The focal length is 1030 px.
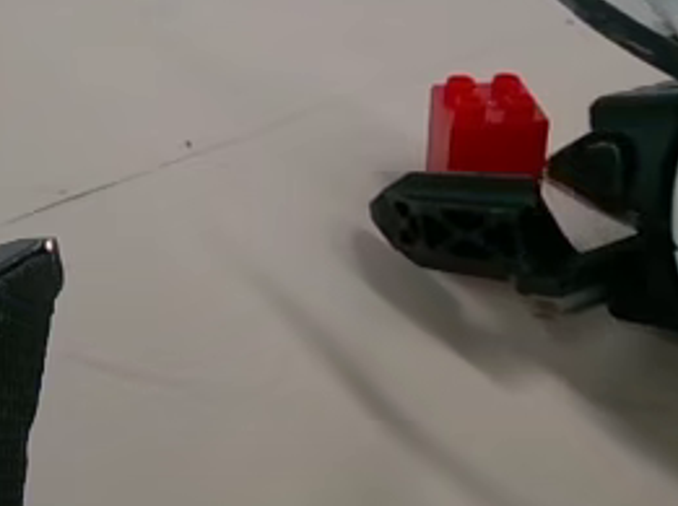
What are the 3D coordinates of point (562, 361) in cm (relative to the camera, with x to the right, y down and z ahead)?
(5.8, 2.8, 26.9)

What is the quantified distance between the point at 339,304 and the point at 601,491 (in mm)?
90

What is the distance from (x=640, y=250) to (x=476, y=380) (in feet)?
0.17

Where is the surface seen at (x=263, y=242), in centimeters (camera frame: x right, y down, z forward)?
(-2.3, -0.3, 31.4)

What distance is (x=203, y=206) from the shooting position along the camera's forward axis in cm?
33.1

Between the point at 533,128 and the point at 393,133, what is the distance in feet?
0.30

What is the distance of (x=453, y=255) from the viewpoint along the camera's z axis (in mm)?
285

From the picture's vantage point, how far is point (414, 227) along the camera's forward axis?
290 mm

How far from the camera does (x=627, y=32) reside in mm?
204

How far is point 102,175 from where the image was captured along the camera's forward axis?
34.7 centimetres

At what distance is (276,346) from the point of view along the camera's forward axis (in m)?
0.27

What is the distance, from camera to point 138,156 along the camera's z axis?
35.9cm

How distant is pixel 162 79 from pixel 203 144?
0.210 feet

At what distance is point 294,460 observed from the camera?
235 millimetres

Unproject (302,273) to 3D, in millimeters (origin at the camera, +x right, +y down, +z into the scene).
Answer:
(-10, 6, 300)

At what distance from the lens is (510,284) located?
29.8cm

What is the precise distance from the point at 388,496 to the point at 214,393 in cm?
5.3

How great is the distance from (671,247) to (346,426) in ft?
0.29
